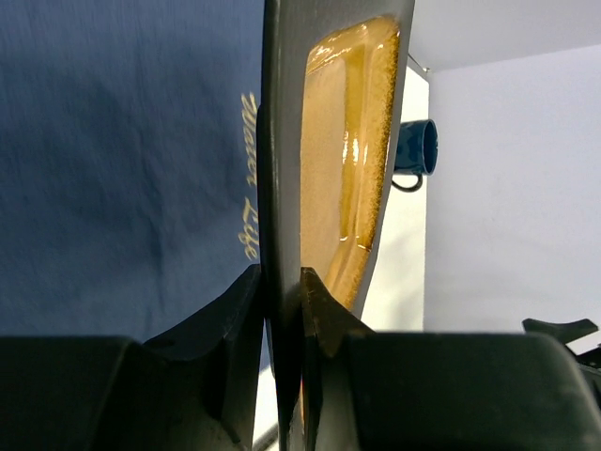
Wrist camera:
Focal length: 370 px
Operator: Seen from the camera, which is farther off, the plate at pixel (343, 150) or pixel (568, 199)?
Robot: Pixel (568, 199).
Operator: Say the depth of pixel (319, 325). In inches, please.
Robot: 3.4 in.
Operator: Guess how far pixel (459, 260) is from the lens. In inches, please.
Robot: 36.5 in.
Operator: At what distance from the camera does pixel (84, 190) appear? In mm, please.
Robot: 227 mm.
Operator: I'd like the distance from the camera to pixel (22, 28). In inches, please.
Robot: 7.6 in.
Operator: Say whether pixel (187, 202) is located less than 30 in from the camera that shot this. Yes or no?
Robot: Yes.
